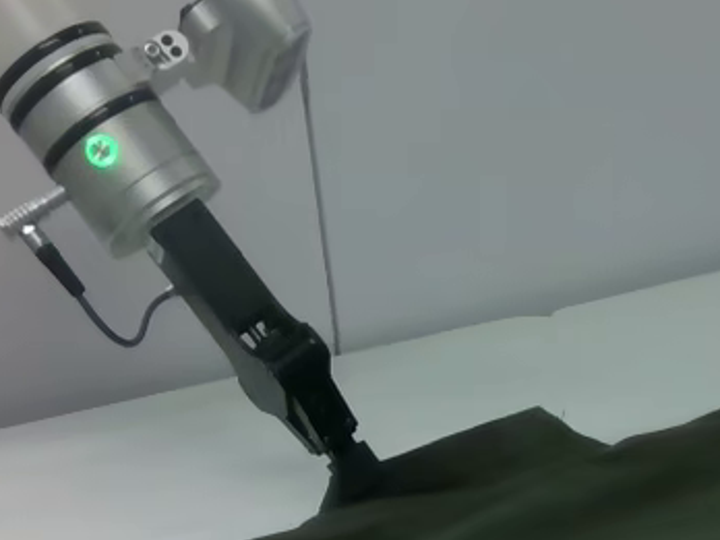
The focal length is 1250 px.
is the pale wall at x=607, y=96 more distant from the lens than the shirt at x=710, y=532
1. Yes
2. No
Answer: 1
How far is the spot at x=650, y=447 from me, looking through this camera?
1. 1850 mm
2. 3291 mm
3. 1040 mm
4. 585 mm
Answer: 4
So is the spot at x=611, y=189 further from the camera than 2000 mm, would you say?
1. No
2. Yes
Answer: 1
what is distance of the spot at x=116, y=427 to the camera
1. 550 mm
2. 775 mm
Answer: 2
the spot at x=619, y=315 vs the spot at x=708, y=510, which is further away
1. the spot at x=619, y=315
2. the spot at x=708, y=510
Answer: 1
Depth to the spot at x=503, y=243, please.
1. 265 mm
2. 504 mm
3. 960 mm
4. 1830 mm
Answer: 3
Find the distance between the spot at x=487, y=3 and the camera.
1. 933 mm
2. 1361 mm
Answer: 1
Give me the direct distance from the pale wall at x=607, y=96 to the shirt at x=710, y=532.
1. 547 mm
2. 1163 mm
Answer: 1
